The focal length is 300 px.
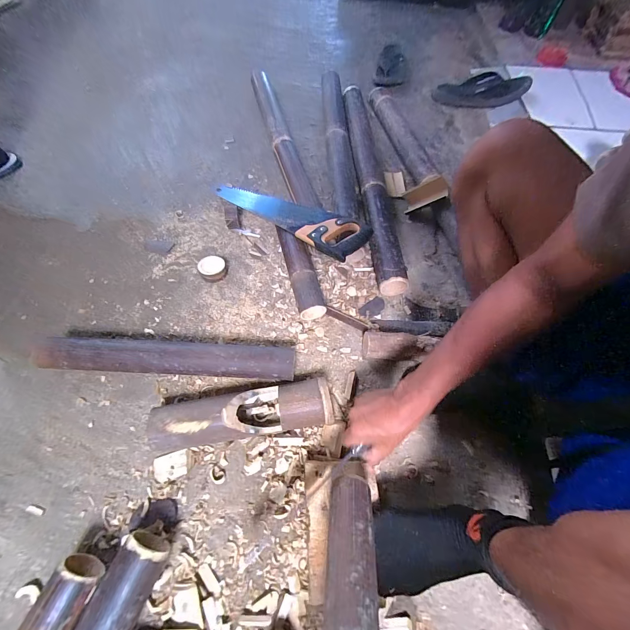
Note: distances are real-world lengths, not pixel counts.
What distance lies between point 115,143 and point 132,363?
2.492 ft

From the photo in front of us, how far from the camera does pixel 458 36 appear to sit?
1164mm

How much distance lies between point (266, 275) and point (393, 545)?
1.802 feet

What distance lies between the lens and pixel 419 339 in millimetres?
576

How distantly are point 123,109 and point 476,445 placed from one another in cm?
140.9

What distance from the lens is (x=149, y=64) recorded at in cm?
110.3

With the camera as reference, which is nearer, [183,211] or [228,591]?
[228,591]

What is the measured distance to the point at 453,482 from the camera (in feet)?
1.708

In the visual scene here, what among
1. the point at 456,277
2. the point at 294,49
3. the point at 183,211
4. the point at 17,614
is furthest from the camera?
the point at 294,49

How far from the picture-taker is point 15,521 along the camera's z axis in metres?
0.460

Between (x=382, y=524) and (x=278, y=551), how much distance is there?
171 mm

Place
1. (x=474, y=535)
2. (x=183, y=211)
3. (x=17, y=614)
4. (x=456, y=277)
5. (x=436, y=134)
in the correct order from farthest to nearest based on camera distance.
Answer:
(x=436, y=134) > (x=183, y=211) > (x=456, y=277) > (x=17, y=614) > (x=474, y=535)

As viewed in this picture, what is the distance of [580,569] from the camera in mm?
202

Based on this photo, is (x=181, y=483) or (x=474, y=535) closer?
(x=474, y=535)

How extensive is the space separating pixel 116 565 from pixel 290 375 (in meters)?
0.348

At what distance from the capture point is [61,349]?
533mm

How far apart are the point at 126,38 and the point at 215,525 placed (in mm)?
1726

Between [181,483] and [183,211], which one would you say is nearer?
[181,483]

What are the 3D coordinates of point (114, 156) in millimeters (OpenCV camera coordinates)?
(-600, -476, 869)

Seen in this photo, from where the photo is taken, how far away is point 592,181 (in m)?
0.267

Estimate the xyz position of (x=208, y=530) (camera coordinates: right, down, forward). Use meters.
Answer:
(-0.169, 0.341, 0.475)

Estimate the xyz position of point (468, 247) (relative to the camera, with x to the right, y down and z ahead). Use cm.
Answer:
(23.5, -10.4, 45.6)

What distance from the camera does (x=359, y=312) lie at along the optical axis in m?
0.656
